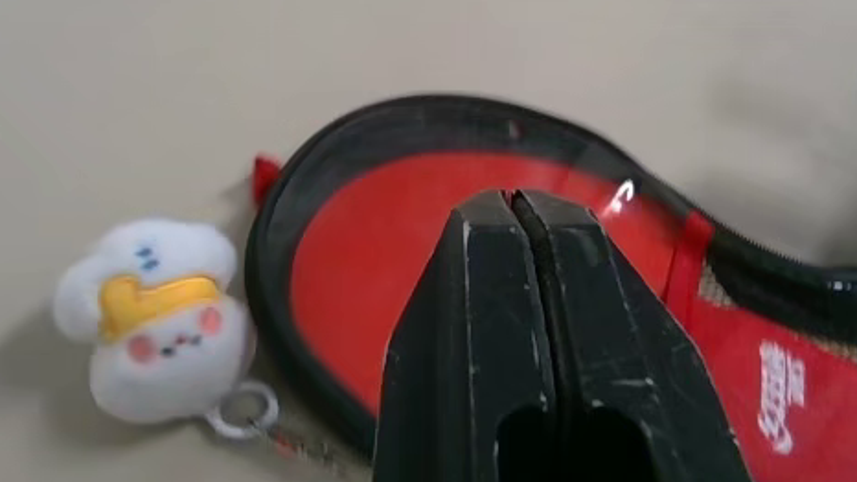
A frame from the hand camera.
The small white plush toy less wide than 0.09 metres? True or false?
true

